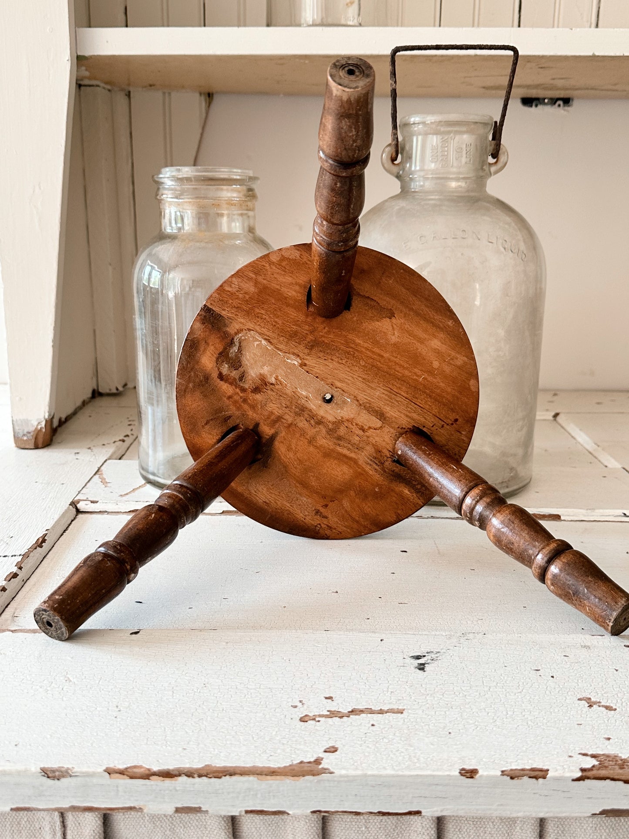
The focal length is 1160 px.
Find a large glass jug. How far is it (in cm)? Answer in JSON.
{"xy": [471, 275], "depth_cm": 93.2}
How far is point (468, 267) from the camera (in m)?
0.929
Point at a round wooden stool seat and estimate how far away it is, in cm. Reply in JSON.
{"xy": [325, 389], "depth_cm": 80.7}
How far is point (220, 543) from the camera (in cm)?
86.1
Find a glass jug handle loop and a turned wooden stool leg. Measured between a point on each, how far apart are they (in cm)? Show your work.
Glass jug handle loop: pixel (451, 48), depth ≈ 89.9 cm
Turned wooden stool leg: pixel (341, 179), depth ≈ 69.7 cm
Offset in the image plane ≈ 16.9 cm
Depth offset = 89.9 - 69.7 = 20.2 cm
Total distance = sqrt(offset in the image plane^2 + depth offset^2) = sqrt(16.9^2 + 20.2^2) = 26.3 cm
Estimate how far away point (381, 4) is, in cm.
111.6
